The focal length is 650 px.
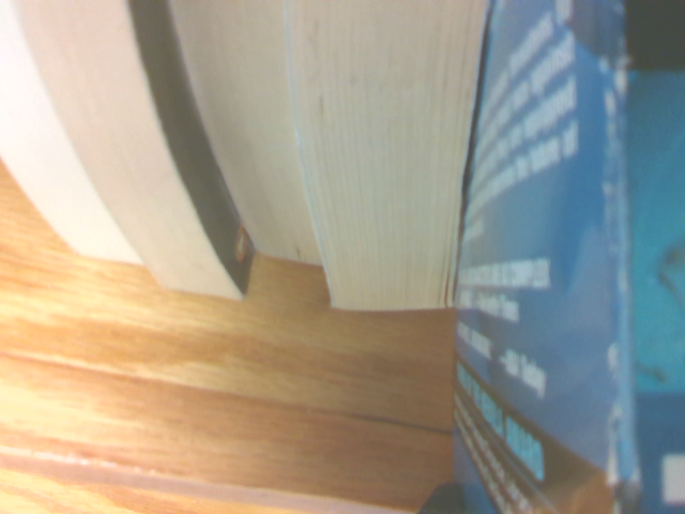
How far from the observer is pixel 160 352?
144mm

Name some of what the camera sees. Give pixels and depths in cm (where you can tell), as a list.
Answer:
- blue cover (545, 267)
- wooden board (215, 374): 14.5 cm

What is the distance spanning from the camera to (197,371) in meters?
0.145

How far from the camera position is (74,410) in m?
0.137

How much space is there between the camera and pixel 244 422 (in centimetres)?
14.3

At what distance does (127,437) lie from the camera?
138mm

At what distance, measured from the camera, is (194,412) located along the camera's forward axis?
14.2cm
